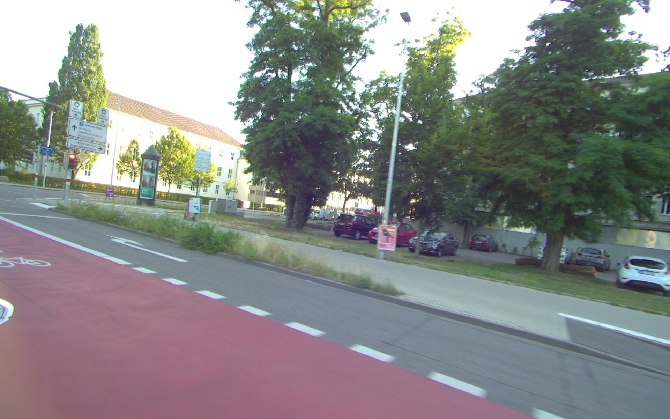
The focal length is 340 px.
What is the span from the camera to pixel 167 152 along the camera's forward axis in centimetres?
5507

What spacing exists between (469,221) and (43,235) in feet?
102

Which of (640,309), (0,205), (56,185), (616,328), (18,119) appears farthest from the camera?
(18,119)

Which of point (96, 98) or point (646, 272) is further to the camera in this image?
point (96, 98)

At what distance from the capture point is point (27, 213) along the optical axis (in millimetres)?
15095

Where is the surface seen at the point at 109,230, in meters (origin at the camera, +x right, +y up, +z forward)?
(-8.68, -0.42, 13.13)

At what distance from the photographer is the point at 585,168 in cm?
1459

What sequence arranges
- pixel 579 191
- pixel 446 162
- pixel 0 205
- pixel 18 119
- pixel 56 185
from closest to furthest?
pixel 446 162
pixel 579 191
pixel 0 205
pixel 56 185
pixel 18 119

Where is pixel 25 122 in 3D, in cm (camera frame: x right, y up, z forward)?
(-4024, 1201, 4451)

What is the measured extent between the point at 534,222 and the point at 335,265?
12937 millimetres

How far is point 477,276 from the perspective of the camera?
11.3m

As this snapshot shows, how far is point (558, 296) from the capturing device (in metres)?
9.68

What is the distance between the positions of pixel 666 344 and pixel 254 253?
9.33m

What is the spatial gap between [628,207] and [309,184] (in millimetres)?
16315

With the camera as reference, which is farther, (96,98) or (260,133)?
(96,98)

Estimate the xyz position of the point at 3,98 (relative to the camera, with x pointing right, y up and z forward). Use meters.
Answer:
(-42.78, 14.83, 44.20)

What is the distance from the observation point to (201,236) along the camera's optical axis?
36.3 feet

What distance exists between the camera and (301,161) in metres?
19.3

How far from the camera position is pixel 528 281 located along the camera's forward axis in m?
12.7

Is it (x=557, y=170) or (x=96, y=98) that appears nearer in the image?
(x=557, y=170)

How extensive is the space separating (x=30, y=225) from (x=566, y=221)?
72.4 ft

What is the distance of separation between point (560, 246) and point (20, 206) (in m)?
28.2

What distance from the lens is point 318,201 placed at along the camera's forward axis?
27188 mm
